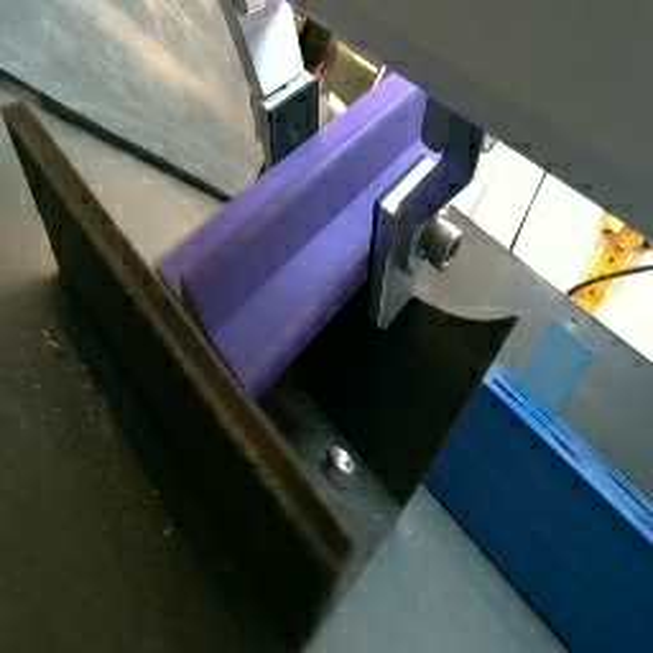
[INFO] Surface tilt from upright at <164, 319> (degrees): 37
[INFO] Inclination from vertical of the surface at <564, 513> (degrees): 0
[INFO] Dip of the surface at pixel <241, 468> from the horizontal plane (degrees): 53
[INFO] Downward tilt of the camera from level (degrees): 13
